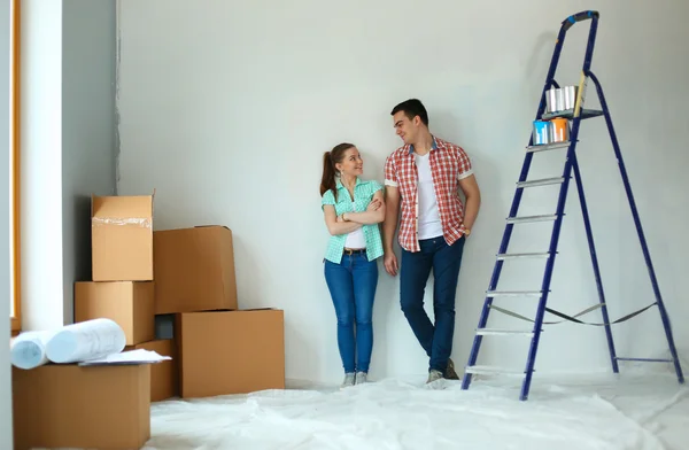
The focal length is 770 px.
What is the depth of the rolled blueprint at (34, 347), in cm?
275.8
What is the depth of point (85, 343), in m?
2.831
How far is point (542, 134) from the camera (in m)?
4.121
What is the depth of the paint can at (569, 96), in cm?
405.5
